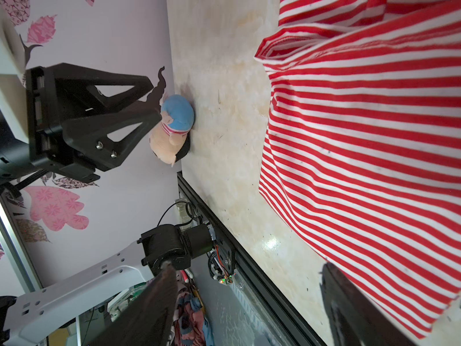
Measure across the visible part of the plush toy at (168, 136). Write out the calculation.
Physical span ≈ 16.0 cm
Edges: (161, 160), (182, 96)
Span in pixels = √((182 − 161)² + (160 − 96)²) = 67 px
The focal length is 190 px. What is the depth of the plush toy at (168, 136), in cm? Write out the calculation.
Distance = focal length × physical span / span in pixels = 190 × 16.0 / 67 = 45.4 cm
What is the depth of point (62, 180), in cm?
54.2
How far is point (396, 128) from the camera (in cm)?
13.1
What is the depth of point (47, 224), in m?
0.550
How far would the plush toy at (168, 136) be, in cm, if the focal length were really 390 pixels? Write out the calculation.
Distance = focal length × physical span / span in pixels = 390 × 16.0 / 67 = 93.1 cm
